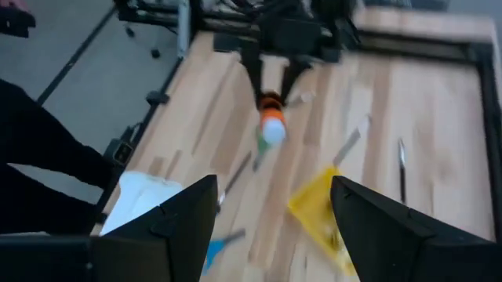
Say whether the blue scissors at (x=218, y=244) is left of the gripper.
yes
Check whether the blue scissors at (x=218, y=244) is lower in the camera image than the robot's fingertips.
Yes.
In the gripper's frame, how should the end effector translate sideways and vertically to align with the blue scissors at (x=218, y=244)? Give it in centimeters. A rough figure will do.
Shift 7 cm to the left and 29 cm down.
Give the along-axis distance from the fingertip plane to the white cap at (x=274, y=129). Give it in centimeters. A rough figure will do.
Close to 21 cm.
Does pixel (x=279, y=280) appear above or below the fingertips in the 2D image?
Pixel (x=279, y=280) appears below the fingertips in the 2D image.
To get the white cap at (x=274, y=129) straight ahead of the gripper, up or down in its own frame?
In the gripper frame, the vertical direction toward the white cap at (x=274, y=129) is down.
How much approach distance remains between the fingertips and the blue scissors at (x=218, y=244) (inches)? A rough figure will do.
The blue scissors at (x=218, y=244) is 11 in ahead.
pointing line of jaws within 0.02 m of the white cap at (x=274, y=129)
no
